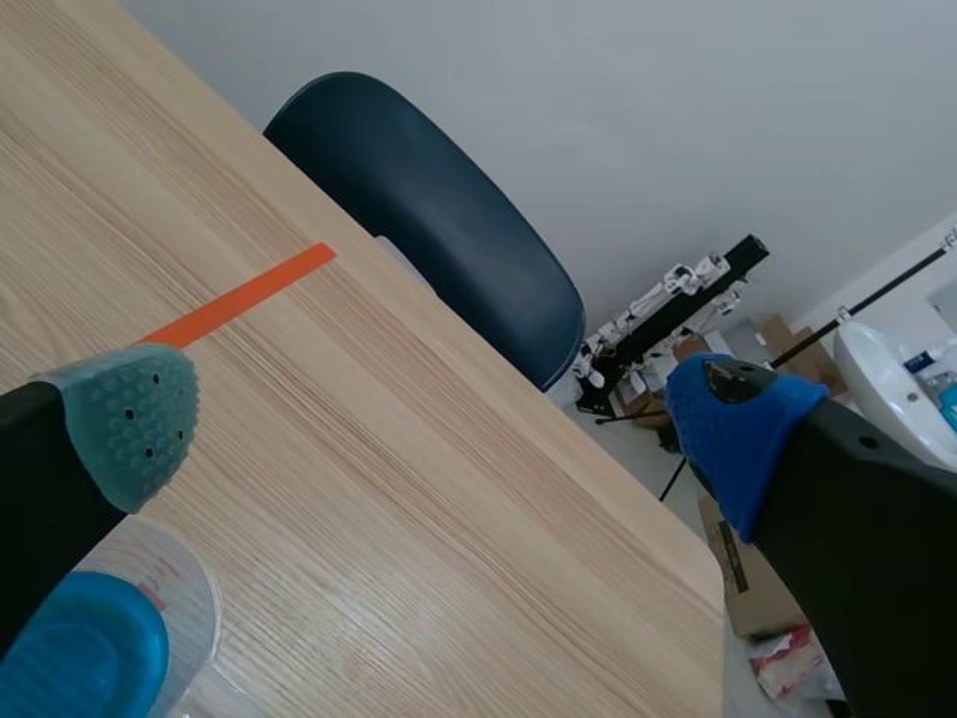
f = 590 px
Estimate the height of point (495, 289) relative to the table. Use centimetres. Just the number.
1.9
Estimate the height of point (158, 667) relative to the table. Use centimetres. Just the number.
3.5
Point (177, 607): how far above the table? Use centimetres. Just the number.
5.6
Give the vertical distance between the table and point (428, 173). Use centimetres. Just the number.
4.4
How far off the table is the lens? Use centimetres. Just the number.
35.4
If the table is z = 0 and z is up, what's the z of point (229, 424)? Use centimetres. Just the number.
0.0
